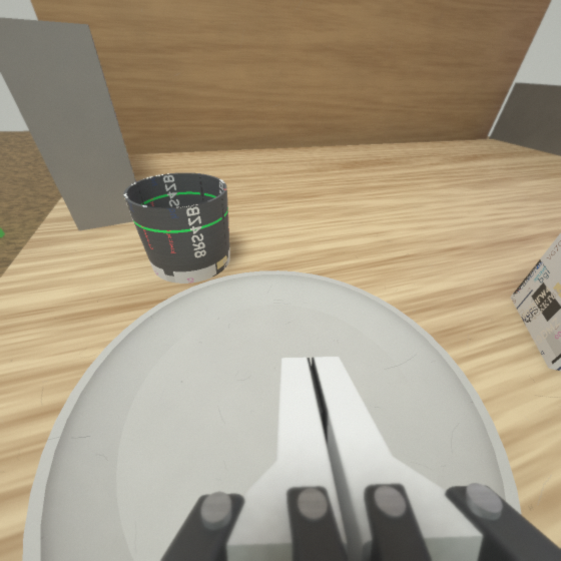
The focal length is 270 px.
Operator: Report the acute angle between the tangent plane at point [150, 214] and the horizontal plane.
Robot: 88 deg
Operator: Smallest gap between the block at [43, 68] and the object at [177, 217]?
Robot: 6.0 centimeters
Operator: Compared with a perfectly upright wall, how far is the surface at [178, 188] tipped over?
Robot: 2 deg
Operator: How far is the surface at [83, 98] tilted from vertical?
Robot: 0 deg
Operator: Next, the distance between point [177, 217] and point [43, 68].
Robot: 14.8 centimeters
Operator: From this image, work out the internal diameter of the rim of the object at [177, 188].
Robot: 6.3 centimeters
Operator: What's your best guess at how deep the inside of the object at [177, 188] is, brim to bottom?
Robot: 5.5 centimeters
